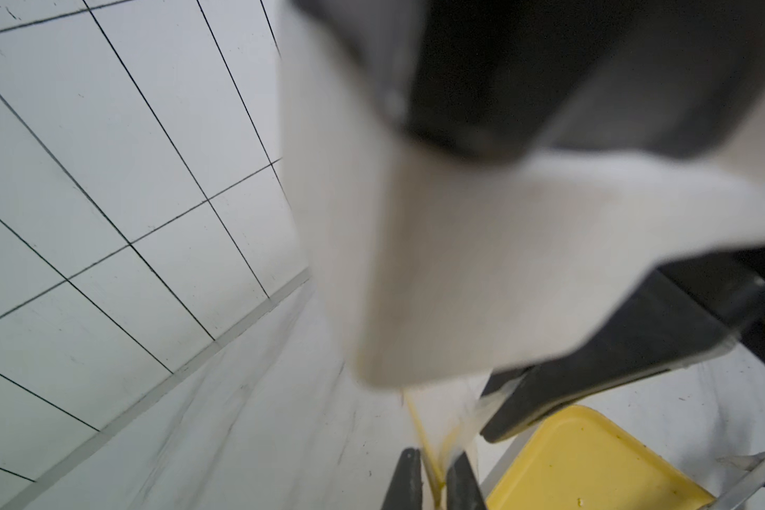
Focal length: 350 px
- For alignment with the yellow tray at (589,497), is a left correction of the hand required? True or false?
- False
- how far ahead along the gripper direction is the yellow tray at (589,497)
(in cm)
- Approximately 10.1 centimeters
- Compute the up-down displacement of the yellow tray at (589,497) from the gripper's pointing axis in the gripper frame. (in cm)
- Down 17.9 centimeters
